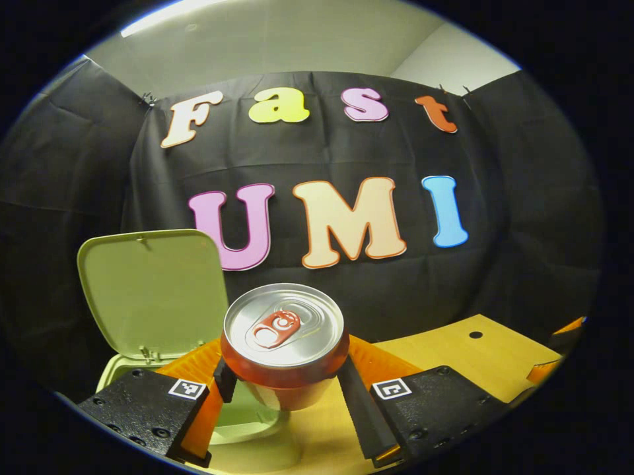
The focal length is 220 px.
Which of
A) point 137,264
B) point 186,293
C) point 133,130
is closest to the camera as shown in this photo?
point 137,264

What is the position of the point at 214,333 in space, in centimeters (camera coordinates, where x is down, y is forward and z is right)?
(15.0, 23.2, -13.5)

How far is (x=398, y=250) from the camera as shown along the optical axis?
0.652 meters

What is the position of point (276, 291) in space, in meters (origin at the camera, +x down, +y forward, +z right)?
(0.034, 0.108, -0.021)

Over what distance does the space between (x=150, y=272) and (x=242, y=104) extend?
2.672 ft

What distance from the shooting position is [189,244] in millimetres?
213

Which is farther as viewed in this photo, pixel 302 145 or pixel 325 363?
pixel 302 145

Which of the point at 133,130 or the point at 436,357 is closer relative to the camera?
the point at 436,357

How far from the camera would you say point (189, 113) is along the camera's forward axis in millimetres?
620

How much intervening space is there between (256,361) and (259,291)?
0.145 feet

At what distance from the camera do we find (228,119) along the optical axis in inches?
25.03

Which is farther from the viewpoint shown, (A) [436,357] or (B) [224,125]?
(B) [224,125]

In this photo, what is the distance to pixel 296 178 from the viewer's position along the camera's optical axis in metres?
0.644

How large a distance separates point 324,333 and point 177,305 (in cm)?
21.3

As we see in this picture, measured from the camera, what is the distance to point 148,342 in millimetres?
174

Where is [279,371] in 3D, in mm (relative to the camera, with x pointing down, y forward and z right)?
(70, 76, -15)

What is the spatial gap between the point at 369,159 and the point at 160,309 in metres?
0.728

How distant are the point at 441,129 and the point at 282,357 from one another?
3.350 feet

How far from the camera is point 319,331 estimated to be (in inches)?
3.62

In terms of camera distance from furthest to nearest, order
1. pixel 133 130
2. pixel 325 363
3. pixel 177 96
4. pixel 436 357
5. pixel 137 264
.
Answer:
pixel 177 96 → pixel 133 130 → pixel 436 357 → pixel 137 264 → pixel 325 363

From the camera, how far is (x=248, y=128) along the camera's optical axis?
0.644 metres

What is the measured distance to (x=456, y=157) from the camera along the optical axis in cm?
67.4
